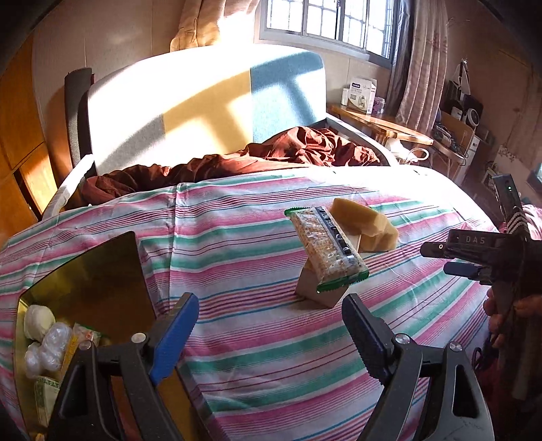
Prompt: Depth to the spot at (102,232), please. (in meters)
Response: About 0.286 m.

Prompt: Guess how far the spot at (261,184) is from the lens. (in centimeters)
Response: Maybe 39.2 cm.

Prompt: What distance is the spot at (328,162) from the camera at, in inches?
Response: Maybe 24.7 in.

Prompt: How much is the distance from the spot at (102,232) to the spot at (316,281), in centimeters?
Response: They're about 36.2 cm apart.

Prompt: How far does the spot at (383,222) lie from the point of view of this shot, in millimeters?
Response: About 246 mm from the camera.

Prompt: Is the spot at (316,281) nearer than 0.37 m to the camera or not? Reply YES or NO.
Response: YES.

